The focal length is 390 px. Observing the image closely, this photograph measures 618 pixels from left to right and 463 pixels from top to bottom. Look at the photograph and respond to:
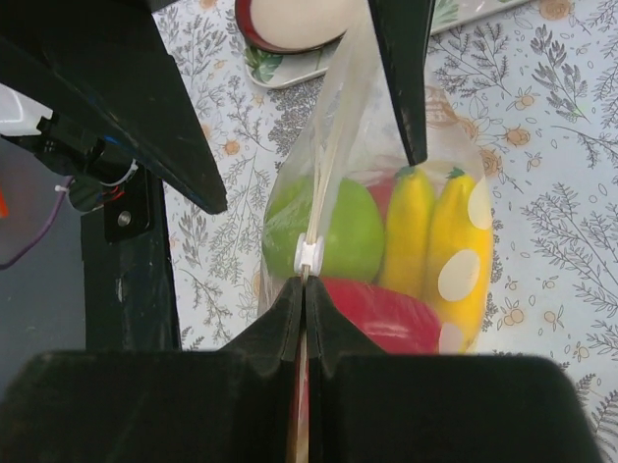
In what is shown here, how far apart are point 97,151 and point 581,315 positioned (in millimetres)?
510

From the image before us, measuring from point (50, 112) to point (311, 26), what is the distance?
0.295 meters

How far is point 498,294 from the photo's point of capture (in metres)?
0.328

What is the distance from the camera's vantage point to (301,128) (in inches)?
17.20

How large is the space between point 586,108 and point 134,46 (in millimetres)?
381

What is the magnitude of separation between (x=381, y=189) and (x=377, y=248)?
1.35 inches

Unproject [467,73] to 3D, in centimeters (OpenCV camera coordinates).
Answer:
(16.1, -16.1, 39.1)

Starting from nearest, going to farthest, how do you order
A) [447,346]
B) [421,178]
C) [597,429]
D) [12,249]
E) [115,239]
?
[447,346] < [421,178] < [597,429] < [115,239] < [12,249]

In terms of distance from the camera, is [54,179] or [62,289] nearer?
[62,289]

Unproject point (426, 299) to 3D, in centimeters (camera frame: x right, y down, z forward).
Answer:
(6.2, 3.6, 20.2)

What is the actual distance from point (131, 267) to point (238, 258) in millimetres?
146

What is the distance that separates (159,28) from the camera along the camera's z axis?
1.846 feet

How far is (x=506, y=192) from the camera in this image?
0.348 meters

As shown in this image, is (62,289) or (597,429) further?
(62,289)

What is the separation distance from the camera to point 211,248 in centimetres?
43.3

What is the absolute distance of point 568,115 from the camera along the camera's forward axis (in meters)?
0.349

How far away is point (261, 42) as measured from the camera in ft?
1.524

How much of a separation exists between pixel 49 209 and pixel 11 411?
0.612 metres

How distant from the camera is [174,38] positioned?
0.547 meters

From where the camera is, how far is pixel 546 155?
1.134ft

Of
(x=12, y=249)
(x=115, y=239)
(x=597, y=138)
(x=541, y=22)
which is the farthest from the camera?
(x=12, y=249)

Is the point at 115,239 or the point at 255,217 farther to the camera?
the point at 115,239

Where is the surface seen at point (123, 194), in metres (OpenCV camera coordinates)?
(-0.238, -0.047, 0.493)
